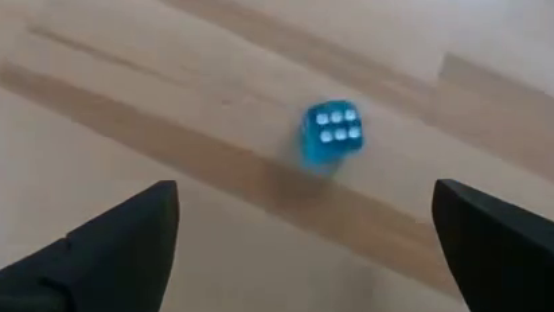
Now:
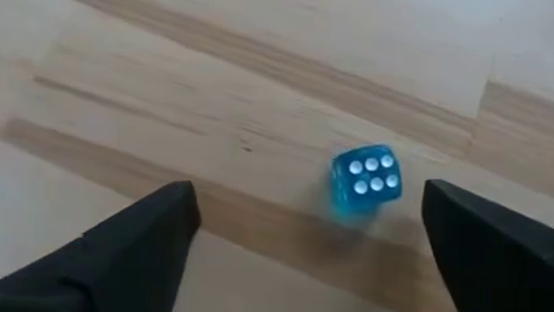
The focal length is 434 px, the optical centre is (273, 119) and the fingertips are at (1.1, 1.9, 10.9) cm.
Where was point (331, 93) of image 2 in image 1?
[306, 58]
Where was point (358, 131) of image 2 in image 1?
[328, 91]
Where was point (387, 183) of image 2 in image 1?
[350, 134]
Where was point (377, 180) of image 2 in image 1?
[340, 132]
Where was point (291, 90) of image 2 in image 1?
[268, 51]
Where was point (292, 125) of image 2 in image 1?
[269, 84]
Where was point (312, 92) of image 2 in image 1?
[289, 56]
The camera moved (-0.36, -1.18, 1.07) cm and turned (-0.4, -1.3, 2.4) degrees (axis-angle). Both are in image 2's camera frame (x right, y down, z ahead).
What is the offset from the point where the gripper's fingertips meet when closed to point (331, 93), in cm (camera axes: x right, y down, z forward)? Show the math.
Match in image 1: (306, 58)
Lens distortion: small
With the camera's turn undone = (306, 58) rotated by (0.4, 1.3, -2.4) degrees = (313, 53)
Parallax in y = 53 - 93 = -40 px
Pixels from centre = 53 - 119 = -66 px
Depth = (focal length * move down - pixels from centre * move ahead) / parallax = (434 * (-1.18) - (-66) * 1.07) / (-40) = (-512.12 - (-70.62)) / (-40) = -441.5 / (-40) = 11.0 cm
Right of the camera = (x - centre x) * depth / focal length = (331 - 273) * 11.0 / 434 = 1.5 cm
Down from the camera = (y - centre y) * depth / focal length = (93 - 119) * 11.0 / 434 = -0.7 cm
Offset = (right, down, depth) - fingertips = (1.5, -0.7, 11.0) - (1.1, 1.9, 10.9) = (0.4, -2.6, 0.1) cm
Would the fingertips close on that exact spot? no
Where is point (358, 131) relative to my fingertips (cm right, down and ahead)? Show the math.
Match in image 1: (328, 91)
Lens distortion: small
With the camera's turn undone = (328, 91) rotated by (0.4, 1.3, -2.4) degrees = (337, 85)
Parallax in y = 85 - 131 = -46 px
Pixels from centre = 85 - 119 = -34 px
Depth = (focal length * move down - pixels from centre * move ahead) / parallax = (434 * (-1.18) - (-34) * 1.07) / (-46) = (-512.12 - (-36.38)) / (-46) = -475.74 / (-46) = 10.3 cm
Right of the camera = (x - centre x) * depth / focal length = (358 - 273) * 10.3 / 434 = 2.0 cm
Down from the camera = (y - centre y) * depth / focal length = (131 - 119) * 10.3 / 434 = 0.3 cm
Offset = (right, down, depth) - fingertips = (2.0, 0.3, 10.3) - (1.1, 1.9, 10.9) = (0.9, -1.6, -0.6) cm
Would the fingertips close on that exact spot? maybe
